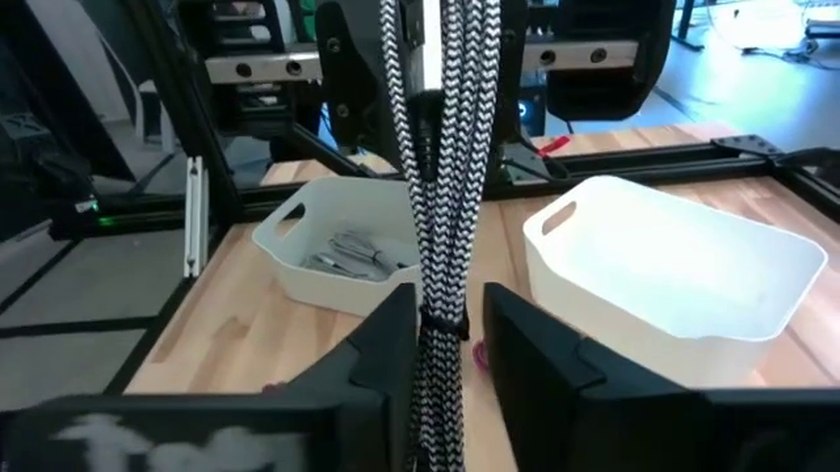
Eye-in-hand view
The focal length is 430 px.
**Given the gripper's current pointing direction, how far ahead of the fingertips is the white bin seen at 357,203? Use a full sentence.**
Projected onto the approach axis, the distance from the fingertips to the white bin seen at 357,203 comes to 0.397 m.

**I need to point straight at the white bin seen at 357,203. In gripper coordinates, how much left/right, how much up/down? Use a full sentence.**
To line the gripper up with the white bin seen at 357,203 in its own frame, it should move 0.083 m to the left and 0.091 m down.

